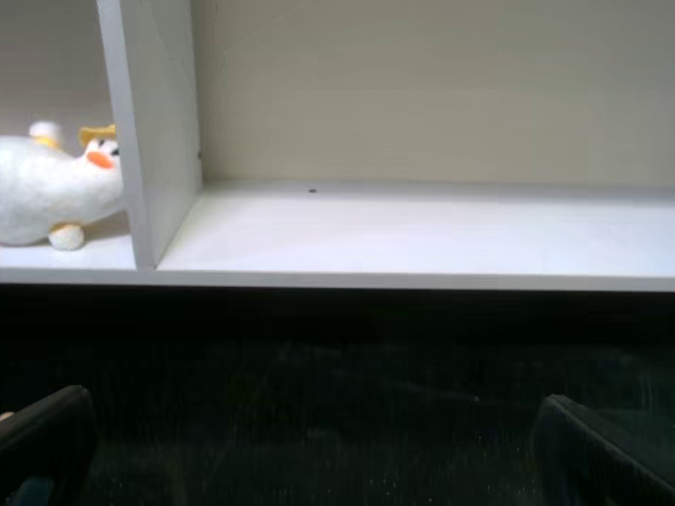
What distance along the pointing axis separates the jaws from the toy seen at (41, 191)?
22.8 cm or so.
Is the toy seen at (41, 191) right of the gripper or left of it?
Easy: left.
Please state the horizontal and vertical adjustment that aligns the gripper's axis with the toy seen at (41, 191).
Move 19.7 cm to the left and 3.8 cm down.
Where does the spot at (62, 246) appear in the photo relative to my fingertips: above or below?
In the photo, the spot at (62, 246) is above the fingertips.
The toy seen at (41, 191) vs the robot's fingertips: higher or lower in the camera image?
The toy seen at (41, 191) is higher in the camera image.
